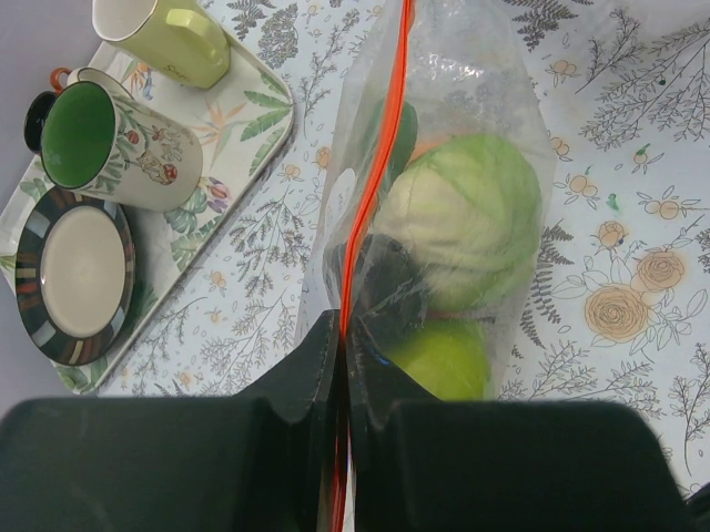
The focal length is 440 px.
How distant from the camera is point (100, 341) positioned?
494mm

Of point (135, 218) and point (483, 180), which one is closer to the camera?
point (483, 180)

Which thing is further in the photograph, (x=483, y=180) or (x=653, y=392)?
(x=653, y=392)

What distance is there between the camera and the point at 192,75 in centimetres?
43.9

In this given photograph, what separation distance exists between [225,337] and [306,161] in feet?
0.652

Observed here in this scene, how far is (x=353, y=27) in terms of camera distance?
1.356 ft

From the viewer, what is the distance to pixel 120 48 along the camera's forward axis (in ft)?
1.263

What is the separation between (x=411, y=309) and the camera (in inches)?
7.66

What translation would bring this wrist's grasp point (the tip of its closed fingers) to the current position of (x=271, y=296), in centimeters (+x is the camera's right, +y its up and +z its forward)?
(-7.3, -0.8, 28.3)

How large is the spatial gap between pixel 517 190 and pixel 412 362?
9.8cm

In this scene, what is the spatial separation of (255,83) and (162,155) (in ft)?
0.403

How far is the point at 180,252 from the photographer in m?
0.478

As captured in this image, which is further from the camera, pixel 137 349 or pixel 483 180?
pixel 137 349

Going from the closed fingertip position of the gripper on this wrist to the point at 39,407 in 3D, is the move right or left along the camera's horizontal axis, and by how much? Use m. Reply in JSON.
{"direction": "left", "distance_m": 0.022}

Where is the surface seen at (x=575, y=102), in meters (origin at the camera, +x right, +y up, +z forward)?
(0.175, 0.128, 0.330)

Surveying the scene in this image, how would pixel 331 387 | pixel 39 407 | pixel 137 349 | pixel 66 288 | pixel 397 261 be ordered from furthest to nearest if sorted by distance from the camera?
pixel 66 288 → pixel 137 349 → pixel 397 261 → pixel 331 387 → pixel 39 407

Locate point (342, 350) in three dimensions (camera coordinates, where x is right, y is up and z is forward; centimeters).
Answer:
(-0.1, -2.0, 10.9)

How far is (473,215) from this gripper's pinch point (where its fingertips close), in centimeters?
9.2

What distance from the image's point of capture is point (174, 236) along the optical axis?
1.581 feet

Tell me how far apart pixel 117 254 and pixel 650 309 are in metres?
0.525

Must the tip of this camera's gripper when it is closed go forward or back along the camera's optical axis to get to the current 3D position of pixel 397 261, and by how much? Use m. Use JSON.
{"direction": "forward", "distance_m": 0.038}

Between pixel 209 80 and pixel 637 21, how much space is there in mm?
386

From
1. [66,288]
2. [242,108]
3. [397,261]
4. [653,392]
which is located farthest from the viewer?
[66,288]

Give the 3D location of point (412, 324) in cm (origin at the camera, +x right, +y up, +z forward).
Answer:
(3.0, -2.4, 19.6)

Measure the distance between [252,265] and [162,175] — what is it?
0.408ft

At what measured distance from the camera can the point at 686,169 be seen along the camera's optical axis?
0.979 ft

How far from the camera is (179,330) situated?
480 millimetres
